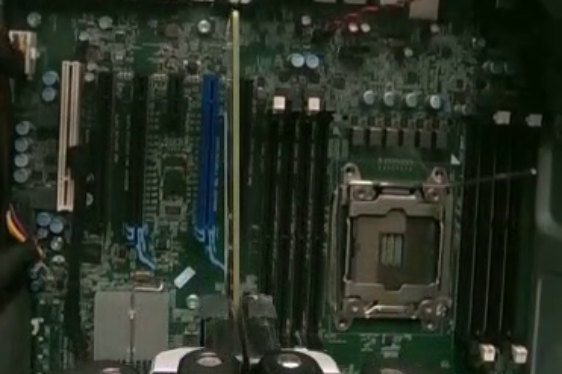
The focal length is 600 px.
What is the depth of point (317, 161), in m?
0.362
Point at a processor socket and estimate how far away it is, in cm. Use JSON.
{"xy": [393, 235], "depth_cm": 36.5}
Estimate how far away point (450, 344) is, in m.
0.373
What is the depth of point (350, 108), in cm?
36.5
